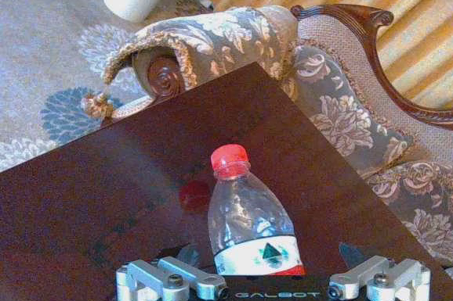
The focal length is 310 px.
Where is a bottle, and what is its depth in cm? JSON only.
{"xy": [251, 230], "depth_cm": 22.4}
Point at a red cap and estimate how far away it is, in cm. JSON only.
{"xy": [225, 155], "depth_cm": 26.4}
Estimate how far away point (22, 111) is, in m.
1.10
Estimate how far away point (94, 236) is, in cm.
22.0
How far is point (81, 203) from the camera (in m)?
0.23
